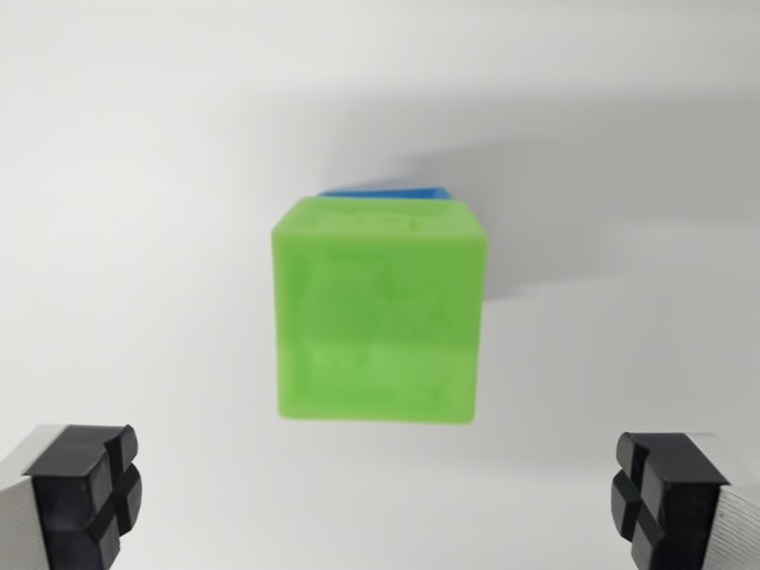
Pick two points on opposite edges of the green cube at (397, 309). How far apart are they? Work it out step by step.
Real size ≈ 5.5 cm
Edges: (276, 306), (480, 312)
Size in pixels = √((480 − 276)² + (312 − 306)²) = 204 px
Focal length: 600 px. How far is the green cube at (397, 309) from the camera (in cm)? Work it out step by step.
Distance from the camera = focal length × real size ÷ size in pixels = 600 × 5.5 ÷ 204 = 16.2 cm
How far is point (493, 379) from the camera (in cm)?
27.8
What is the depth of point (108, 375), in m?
0.278
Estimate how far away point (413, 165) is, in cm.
25.1
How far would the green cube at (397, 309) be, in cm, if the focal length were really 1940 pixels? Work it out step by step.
Distance from the camera = focal length × real size ÷ size in pixels = 1940 × 5.5 ÷ 204 = 52.3 cm
